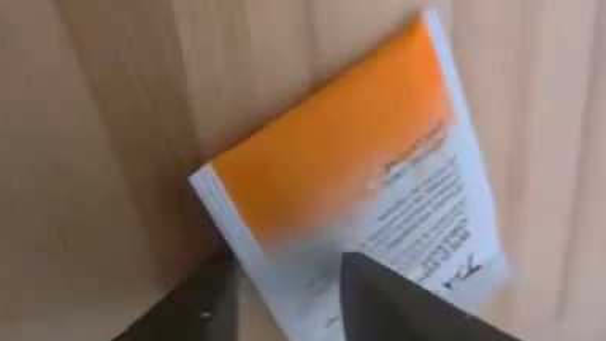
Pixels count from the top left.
- camera proximity the spot at pixel 516,279 vs the flat orange-and-white tea packet at 368,191: the flat orange-and-white tea packet at 368,191
- depth to the spot at pixel 156,278: 10 centimeters
- the spot at pixel 240,91 distance from lens: 9 centimeters
- which nearer the spot at pixel 168,62 vs the spot at pixel 490,164: the spot at pixel 168,62
- further back: the spot at pixel 546,56 or the spot at pixel 156,200: the spot at pixel 546,56
- measured distance the flat orange-and-white tea packet at 368,191 to the spot at pixel 240,91: 4 centimeters
